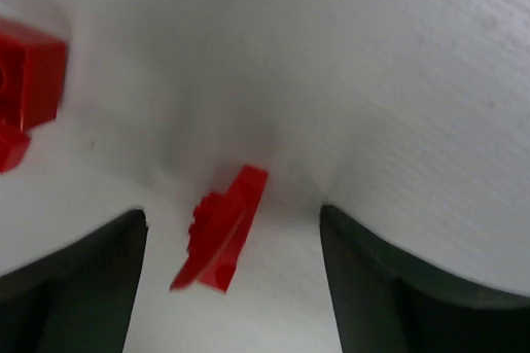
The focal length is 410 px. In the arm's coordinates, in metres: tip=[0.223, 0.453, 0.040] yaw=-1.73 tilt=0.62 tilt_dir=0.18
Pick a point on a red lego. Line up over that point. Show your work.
Red lego: at (222, 242)
Spot straight below the gripper: (234, 214)
Gap right in the picture ≈ 0.001 m
Gap up in the picture ≈ -0.002 m
Picture right, in the arm's axes = (cos(yaw), sin(yaw)) = (cos(-1.73), sin(-1.73)) = (-0.159, -0.987)
Picture up, in the arm's axes = (-sin(yaw), cos(yaw)) = (0.987, -0.159)
Move = gap right × picture right + gap up × picture up = 0.001 × (-0.159, -0.987) + (-0.002) × (0.987, -0.159) = (-0.002, -0.001) m
Target = tip + move = (0.223, 0.453) + (-0.002, -0.001) = (0.221, 0.452) m
Length of the move = √((-0.002)² + (-0.001)²) = 0.002 m
Lined up before the move (within 0.02 m)? 0.002 < 0.02, so yes
